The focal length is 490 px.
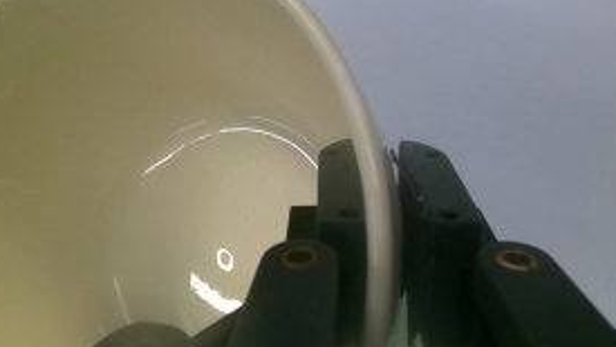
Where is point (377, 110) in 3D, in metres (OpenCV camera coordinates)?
(0.032, -0.029, 0.219)

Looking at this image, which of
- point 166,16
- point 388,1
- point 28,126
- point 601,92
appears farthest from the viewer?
point 388,1

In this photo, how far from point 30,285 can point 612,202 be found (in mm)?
196

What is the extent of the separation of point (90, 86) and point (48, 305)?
71 millimetres

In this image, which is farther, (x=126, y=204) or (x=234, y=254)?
(x=126, y=204)

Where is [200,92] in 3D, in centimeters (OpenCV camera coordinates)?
(-3.1, -2.3, 14.2)

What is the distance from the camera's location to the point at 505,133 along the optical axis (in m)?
0.191

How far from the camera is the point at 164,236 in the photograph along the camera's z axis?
6.25 inches

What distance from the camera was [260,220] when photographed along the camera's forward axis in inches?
5.34

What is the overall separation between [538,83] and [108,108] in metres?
0.162

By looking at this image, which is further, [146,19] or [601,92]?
[601,92]

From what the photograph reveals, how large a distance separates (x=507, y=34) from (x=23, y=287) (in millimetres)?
206

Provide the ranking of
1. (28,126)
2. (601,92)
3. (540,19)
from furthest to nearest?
(540,19)
(601,92)
(28,126)

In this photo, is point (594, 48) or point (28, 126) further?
point (594, 48)

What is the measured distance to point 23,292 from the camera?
0.156 meters

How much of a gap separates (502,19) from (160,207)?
16.5cm

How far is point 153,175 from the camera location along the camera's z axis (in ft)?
0.526

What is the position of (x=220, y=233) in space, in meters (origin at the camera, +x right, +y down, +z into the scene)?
(-0.025, 0.017, 0.144)

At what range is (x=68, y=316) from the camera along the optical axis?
16.3 centimetres

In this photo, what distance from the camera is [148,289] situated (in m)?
0.163

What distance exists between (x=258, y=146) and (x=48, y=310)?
8.7 centimetres

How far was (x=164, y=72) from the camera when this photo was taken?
0.463 ft

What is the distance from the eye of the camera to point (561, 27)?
197 mm
